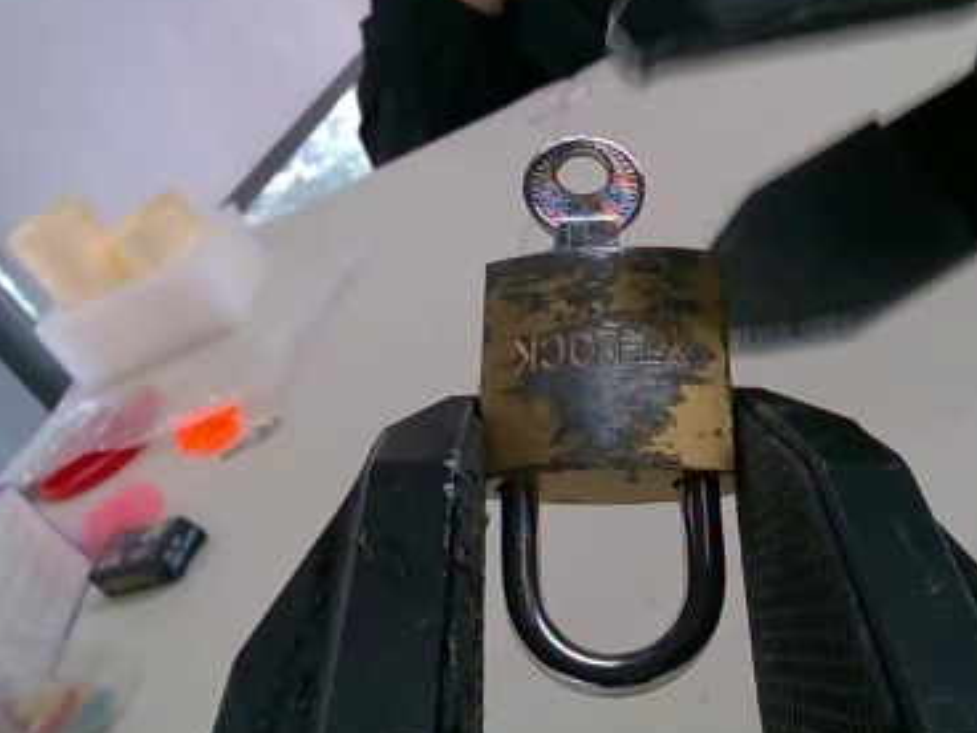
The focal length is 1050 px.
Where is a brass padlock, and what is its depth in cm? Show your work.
Location: (603, 335)
Edges: (593, 138), (623, 692)
Apparent span = sqrt((623 - 593)**2 + (692 - 138)**2) = 555 px
Real span ~ 5.8 cm
Depth = focal length * real span / apparent span = 1050 * 5.8 / 555 = 11.0 cm
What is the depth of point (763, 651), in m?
0.088
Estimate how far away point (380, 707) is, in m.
0.061
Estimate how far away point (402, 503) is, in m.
0.075
